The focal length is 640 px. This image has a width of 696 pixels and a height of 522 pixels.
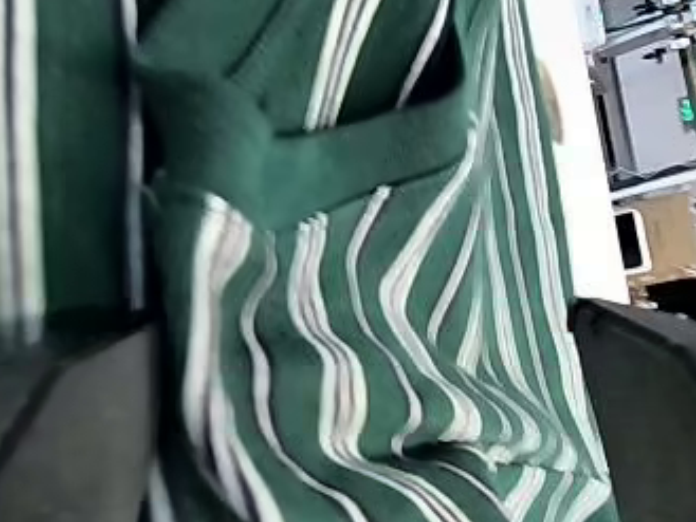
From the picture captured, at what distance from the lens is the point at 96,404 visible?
3.02 inches

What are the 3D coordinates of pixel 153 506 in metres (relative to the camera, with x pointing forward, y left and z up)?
(0.093, 0.027, -0.034)

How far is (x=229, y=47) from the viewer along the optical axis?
108 mm

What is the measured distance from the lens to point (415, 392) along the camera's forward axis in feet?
0.450

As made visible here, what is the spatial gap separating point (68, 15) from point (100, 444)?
0.223ft

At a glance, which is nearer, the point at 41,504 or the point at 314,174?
the point at 41,504

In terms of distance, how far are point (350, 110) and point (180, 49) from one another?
0.034 metres

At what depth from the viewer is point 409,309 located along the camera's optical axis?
0.148 m

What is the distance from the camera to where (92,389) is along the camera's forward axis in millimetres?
76

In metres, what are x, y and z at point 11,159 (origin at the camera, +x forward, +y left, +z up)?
(0.097, 0.049, 0.015)

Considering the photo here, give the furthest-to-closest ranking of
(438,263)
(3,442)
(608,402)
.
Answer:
(438,263), (608,402), (3,442)

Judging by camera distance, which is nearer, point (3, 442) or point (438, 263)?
point (3, 442)

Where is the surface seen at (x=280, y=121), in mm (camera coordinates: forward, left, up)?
(114, 12, 25)

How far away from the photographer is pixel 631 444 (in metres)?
0.082

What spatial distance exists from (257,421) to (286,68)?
0.197 ft

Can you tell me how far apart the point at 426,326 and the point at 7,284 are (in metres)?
0.090

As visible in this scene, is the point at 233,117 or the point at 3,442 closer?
the point at 3,442

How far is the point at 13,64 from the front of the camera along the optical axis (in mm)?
100

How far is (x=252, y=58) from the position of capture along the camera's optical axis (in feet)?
0.357

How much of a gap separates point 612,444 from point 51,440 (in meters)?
0.071

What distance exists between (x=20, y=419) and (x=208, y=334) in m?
0.034

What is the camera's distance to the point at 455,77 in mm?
133

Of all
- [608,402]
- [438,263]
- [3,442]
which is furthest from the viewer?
[438,263]
